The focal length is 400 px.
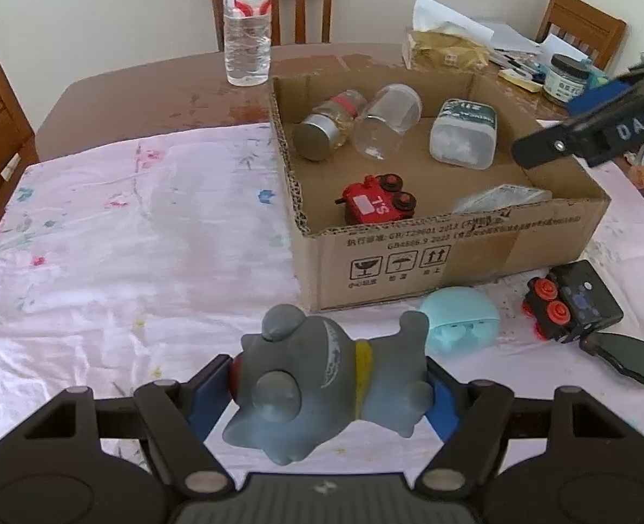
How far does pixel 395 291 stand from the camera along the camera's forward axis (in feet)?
0.91

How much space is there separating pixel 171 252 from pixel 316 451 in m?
0.19

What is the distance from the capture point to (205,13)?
1073mm

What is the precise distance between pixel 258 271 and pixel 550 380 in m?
0.23

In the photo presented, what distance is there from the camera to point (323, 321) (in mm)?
132

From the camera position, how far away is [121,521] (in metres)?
0.04

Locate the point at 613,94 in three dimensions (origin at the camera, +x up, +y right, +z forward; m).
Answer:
(0.120, 0.206, 0.213)

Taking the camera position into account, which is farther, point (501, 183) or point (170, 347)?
point (501, 183)

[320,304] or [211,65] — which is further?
[211,65]

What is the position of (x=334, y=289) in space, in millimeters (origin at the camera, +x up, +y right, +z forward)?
(-17, 8, 259)

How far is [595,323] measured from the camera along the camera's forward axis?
24.8 cm

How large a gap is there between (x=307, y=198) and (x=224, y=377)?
230mm

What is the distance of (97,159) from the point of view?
0.39m

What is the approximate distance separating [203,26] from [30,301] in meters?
1.16

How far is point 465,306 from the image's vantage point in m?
0.26

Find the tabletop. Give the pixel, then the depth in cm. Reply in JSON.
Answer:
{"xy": [129, 239], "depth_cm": 31.3}

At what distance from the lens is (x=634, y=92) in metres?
0.13

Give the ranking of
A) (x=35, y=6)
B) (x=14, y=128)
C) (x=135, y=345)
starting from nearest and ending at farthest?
1. (x=135, y=345)
2. (x=14, y=128)
3. (x=35, y=6)

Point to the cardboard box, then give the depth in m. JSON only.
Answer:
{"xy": [438, 251], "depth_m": 0.253}
